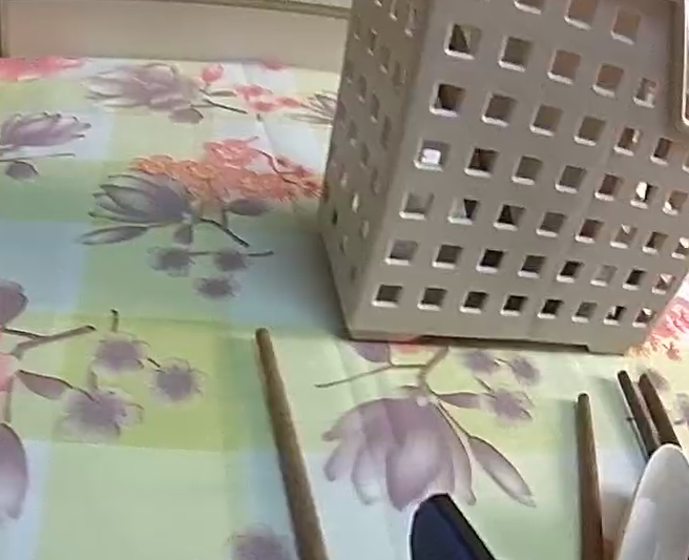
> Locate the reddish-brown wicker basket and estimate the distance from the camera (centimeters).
I can't tell, because I don't see any reddish-brown wicker basket.
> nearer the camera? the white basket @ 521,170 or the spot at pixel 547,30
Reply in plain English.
It's the spot at pixel 547,30.
